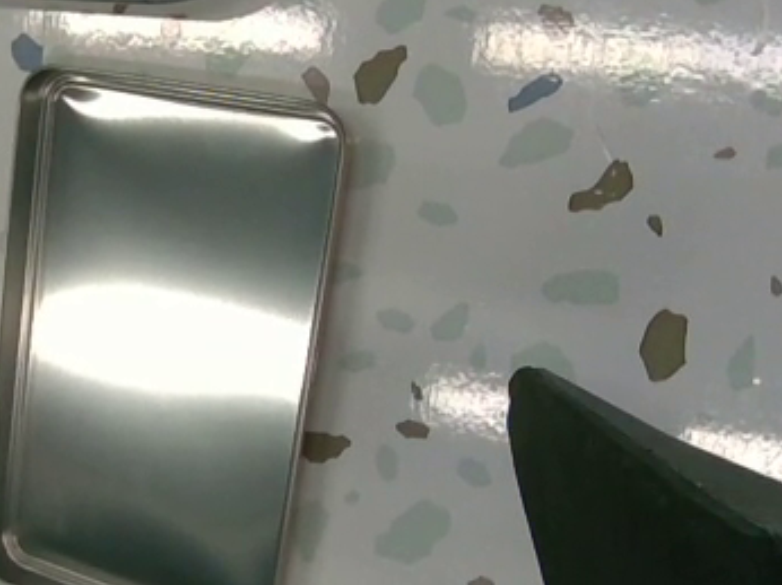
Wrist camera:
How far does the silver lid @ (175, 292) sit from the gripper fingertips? 158 millimetres
